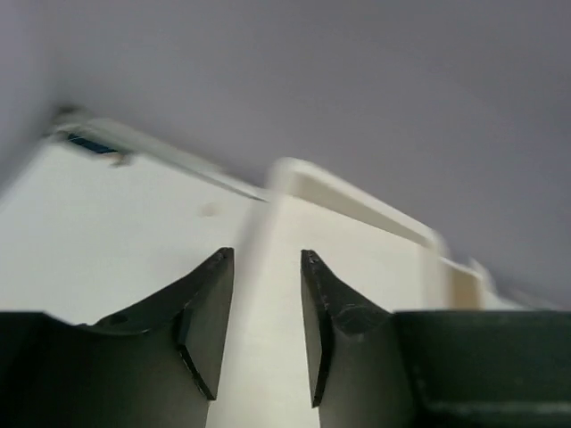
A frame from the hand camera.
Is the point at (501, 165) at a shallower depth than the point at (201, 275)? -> no
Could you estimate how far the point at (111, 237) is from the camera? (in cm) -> Depth: 51.2 centimeters.
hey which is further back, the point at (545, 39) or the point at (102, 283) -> The point at (102, 283) is deeper.
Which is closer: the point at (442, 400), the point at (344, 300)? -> That would be the point at (442, 400).
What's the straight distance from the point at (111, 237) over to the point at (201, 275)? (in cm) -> They're about 46.1 centimeters apart.
